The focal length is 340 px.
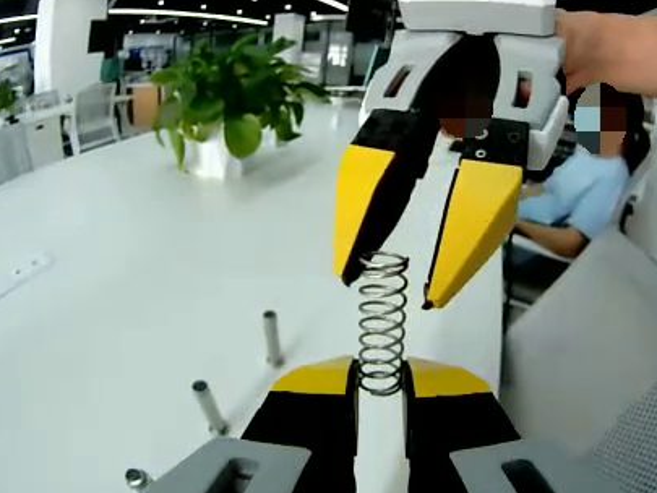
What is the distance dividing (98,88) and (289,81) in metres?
2.739

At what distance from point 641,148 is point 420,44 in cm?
106.1

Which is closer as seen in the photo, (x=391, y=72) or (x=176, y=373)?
(x=391, y=72)

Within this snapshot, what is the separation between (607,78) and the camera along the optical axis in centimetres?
16.3

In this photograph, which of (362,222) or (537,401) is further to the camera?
(537,401)

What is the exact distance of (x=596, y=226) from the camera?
736 mm

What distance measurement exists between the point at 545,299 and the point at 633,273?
0.107 meters

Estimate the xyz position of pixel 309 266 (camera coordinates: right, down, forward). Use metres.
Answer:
(-0.025, 0.026, 0.437)

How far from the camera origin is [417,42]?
14.1 centimetres

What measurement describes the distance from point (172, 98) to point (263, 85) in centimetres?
22.1

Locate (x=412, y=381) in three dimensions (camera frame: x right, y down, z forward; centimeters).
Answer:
(2.4, 4.2, 9.7)

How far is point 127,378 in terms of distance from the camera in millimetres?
258

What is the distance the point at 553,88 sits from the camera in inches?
4.05

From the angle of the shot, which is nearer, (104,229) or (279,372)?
(279,372)

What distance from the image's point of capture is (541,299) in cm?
30.0

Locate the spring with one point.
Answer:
(385,326)

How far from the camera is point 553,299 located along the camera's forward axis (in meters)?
0.278

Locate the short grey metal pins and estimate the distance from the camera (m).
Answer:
[208, 407], 0.208 m

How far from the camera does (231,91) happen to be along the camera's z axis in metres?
0.562
